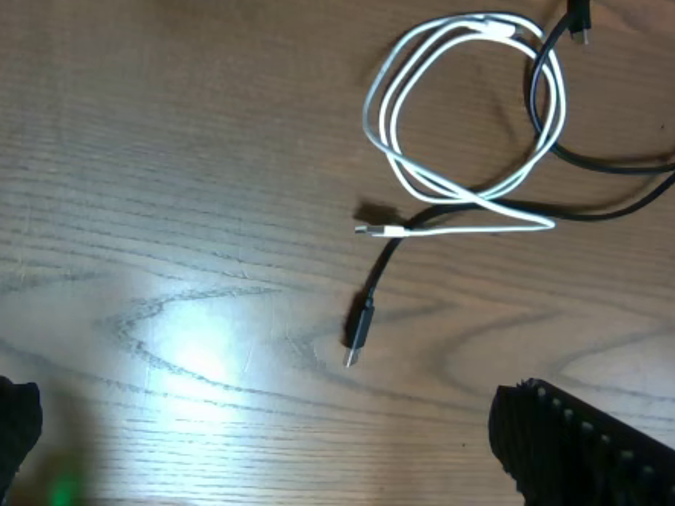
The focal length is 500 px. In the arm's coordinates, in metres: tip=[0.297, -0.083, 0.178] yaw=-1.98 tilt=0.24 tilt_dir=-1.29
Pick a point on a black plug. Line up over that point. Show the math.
Black plug: pixel (361, 310)
Spot straight below the gripper: (202, 192)
Gap right in the picture ≈ 0.096 m
Gap up in the picture ≈ -0.077 m
Picture right, in the arm's axes = (cos(yaw), sin(yaw)) = (cos(-1.98), sin(-1.98)) = (-0.398, -0.917)
Picture up, in the arm's axes = (-sin(yaw), cos(yaw)) = (0.917, -0.398)
Move = gap right × picture right + gap up × picture up = 0.096 × (-0.398, -0.917) + (-0.077) × (0.917, -0.398) = (-0.109, -0.057) m
New position = tip + move = (0.297, -0.083) + (-0.109, -0.057) = (0.188, -0.140) m
Distance to move = √((-0.109)² + (-0.057)²) = 0.123 m
Lined up already (within 0.02 m)? 0.123 ≥ 0.02, so no
